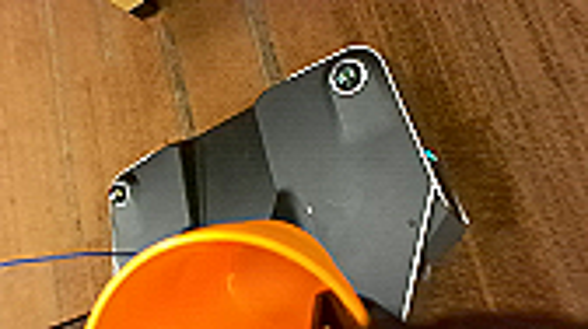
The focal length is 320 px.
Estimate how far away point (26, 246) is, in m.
1.291
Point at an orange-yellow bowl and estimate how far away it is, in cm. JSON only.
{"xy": [229, 281], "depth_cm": 16.6}
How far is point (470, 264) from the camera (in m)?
0.638
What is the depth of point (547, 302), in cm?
58.9
